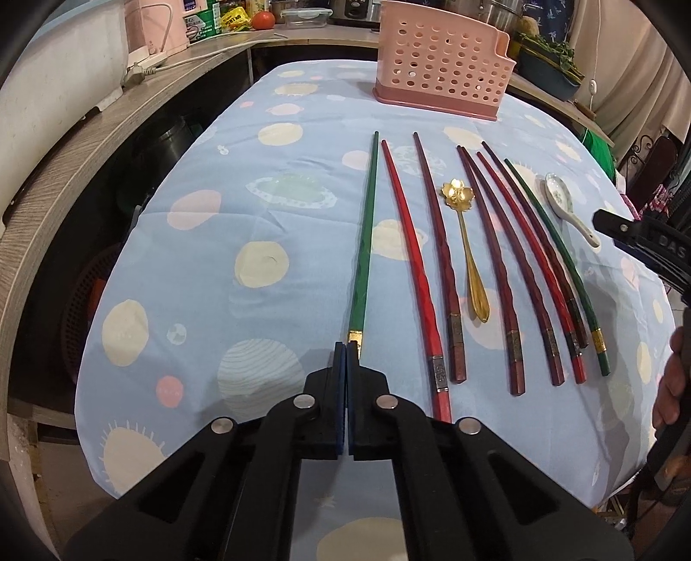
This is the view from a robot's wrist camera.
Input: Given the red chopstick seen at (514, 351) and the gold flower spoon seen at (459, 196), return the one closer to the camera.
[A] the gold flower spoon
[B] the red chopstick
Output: [B] the red chopstick
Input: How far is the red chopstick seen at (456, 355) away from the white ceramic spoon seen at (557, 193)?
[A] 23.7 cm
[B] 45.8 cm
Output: [A] 23.7 cm
